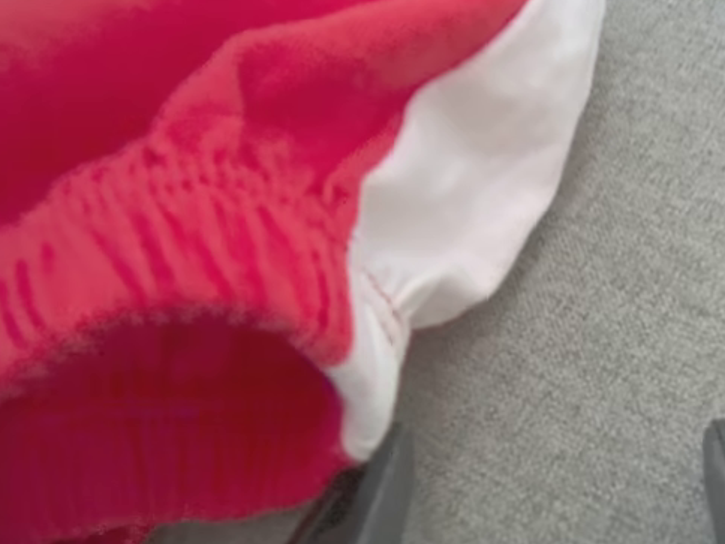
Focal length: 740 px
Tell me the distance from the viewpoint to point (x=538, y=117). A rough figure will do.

About 0.11 m

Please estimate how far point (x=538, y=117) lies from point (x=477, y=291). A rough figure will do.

About 0.03 m

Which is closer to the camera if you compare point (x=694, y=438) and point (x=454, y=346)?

Point (x=694, y=438)

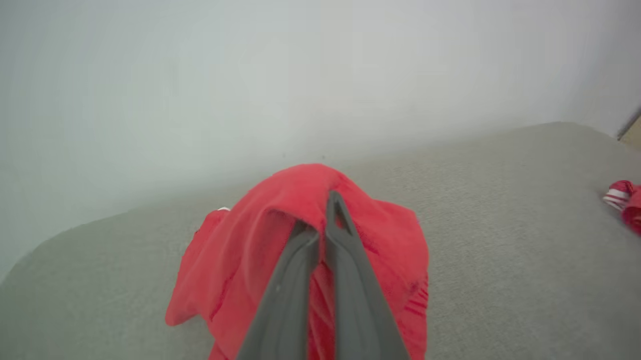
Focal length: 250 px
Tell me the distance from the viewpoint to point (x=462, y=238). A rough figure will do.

About 0.27 m

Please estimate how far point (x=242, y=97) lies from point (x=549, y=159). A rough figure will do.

About 0.50 m

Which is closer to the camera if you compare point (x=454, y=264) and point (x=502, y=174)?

Point (x=454, y=264)

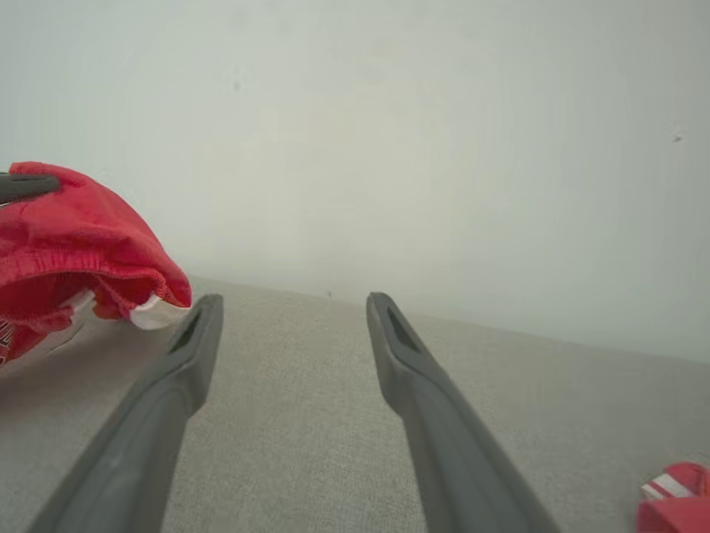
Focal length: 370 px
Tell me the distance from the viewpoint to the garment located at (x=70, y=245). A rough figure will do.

About 0.22 m

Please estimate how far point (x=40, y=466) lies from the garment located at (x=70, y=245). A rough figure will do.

About 0.15 m

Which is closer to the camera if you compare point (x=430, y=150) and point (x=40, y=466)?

Point (x=40, y=466)

